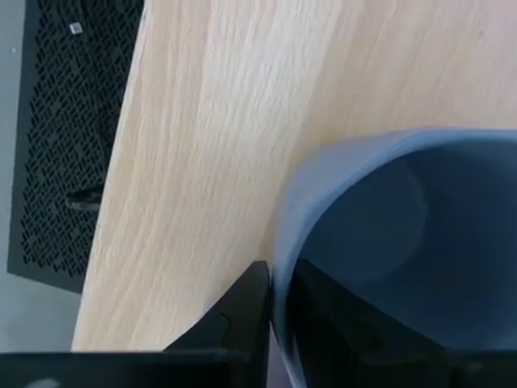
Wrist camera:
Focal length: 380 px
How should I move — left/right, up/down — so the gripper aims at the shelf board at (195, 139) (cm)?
3.4 left and 2.6 up
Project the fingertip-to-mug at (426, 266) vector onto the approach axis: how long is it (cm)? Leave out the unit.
4.5
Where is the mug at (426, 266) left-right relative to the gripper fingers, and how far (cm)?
6.7 right
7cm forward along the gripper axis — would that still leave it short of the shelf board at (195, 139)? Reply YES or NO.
YES
